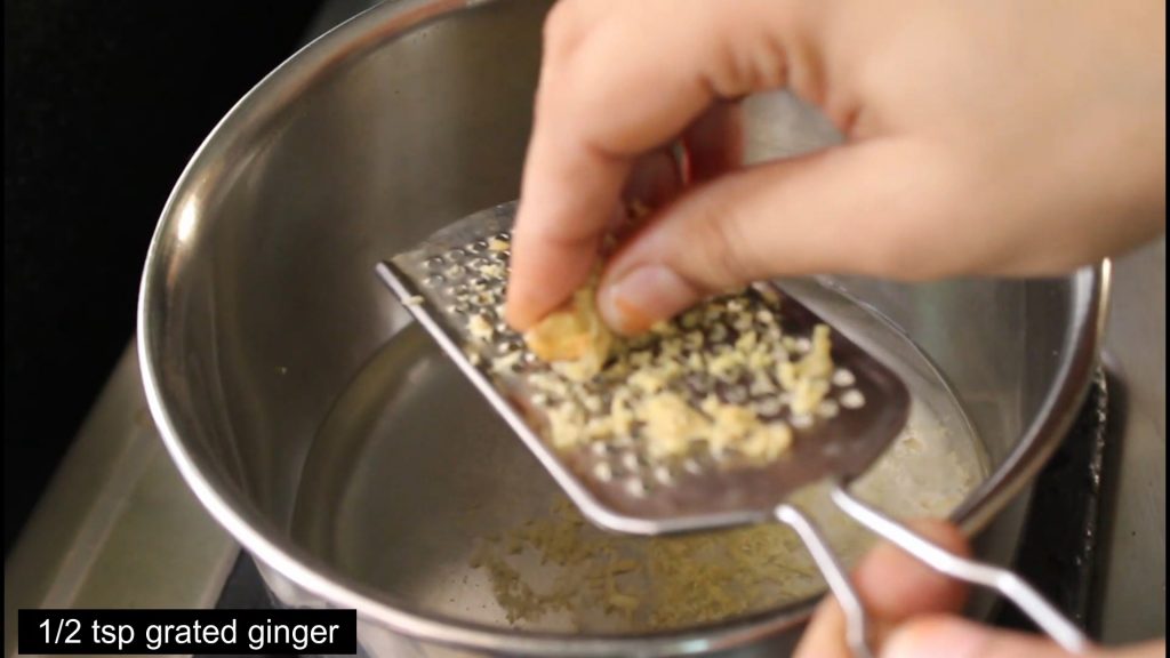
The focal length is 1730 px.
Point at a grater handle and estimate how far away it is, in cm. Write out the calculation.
Pixel: (966, 571)
Endpoints: (832, 497), (1087, 640)
Apparent size = √((1087 − 832)² + (640 − 497)²) = 292 px
Real size ≈ 4.1 cm
Depth = focal length × real size / apparent size = 1730 × 4.1 / 292 = 24.3 cm
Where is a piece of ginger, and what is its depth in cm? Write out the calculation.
Pixel: (574, 336)
Endpoints: (558, 370), (595, 283)
Apparent size = √((595 − 558)² + (370 − 283)²) = 95 px
Real size ≈ 1.7 cm
Depth = focal length × real size / apparent size = 1730 × 1.7 / 95 = 31.0 cm
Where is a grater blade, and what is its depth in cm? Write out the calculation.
Pixel: (630, 459)
Endpoints: (377, 267), (868, 464)
Apparent size = √((868 − 377)² + (464 − 267)²) = 529 px
Real size ≈ 9.2 cm
Depth = focal length × real size / apparent size = 1730 × 9.2 / 529 = 30.1 cm
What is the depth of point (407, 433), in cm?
40.9
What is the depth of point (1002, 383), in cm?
37.8
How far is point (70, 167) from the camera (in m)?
0.418
